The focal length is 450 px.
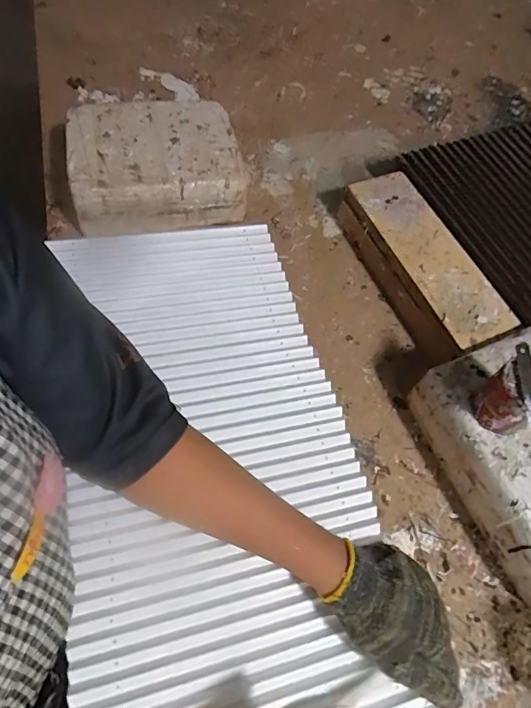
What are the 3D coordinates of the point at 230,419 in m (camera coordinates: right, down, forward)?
(-0.038, 0.072, 0.499)

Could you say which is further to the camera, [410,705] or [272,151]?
[272,151]

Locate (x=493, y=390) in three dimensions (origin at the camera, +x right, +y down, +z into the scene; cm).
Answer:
(24.1, 3.9, 47.9)

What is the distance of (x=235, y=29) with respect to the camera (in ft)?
2.815

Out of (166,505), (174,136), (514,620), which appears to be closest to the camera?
(166,505)

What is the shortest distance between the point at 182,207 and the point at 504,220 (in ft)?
1.562

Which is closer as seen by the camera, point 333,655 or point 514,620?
point 333,655

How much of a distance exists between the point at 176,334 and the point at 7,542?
1.026 ft

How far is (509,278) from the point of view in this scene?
0.636 m

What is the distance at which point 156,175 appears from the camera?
61.5 cm

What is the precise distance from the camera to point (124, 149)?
2.051 feet

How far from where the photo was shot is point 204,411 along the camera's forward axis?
500mm

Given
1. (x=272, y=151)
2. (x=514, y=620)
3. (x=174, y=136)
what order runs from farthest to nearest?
1. (x=272, y=151)
2. (x=174, y=136)
3. (x=514, y=620)

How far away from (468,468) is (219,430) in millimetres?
295

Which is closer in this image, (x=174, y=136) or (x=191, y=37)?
(x=174, y=136)

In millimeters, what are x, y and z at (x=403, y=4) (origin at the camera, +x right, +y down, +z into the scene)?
(237, -604, 783)

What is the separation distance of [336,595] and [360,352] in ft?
1.174

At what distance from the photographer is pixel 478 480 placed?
1.709 ft

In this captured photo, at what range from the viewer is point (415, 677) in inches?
14.38

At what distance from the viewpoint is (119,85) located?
78.5 cm

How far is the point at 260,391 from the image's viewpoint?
1.698 feet

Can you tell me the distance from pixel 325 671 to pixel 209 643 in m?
0.103

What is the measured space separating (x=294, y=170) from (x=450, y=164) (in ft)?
0.818
